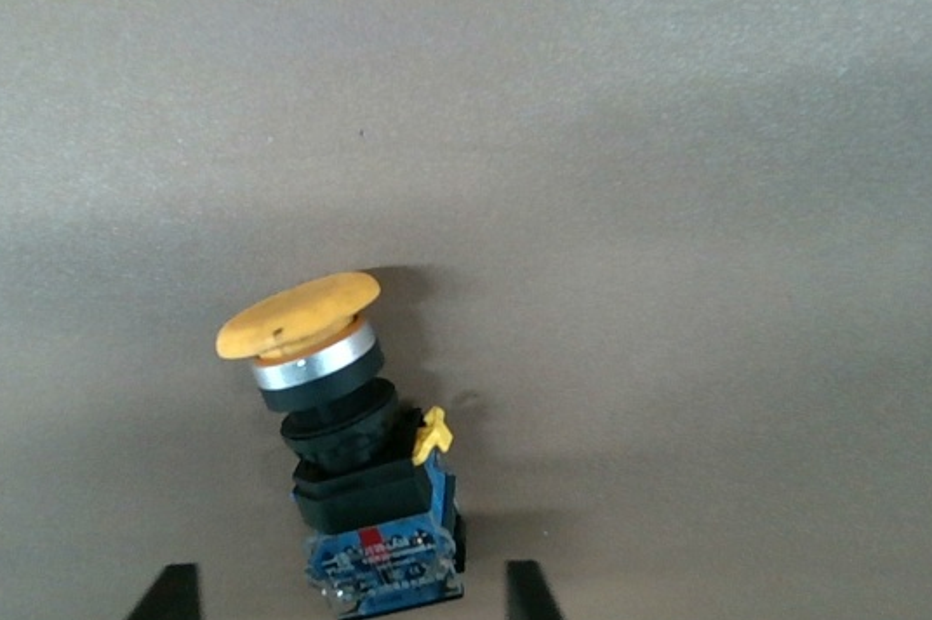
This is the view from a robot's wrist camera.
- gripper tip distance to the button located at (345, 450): 4.3 centimetres
